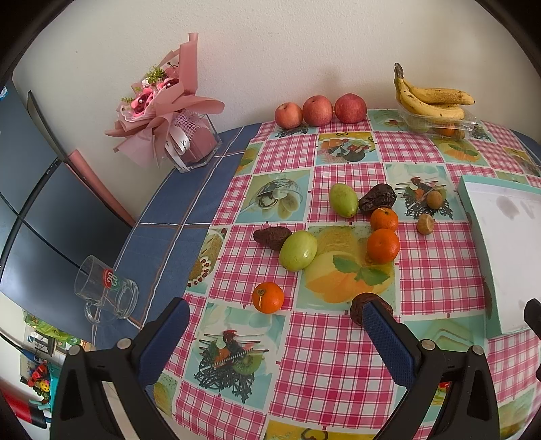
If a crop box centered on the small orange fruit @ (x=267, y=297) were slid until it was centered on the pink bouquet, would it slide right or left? left
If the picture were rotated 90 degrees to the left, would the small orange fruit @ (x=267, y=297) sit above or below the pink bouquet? above
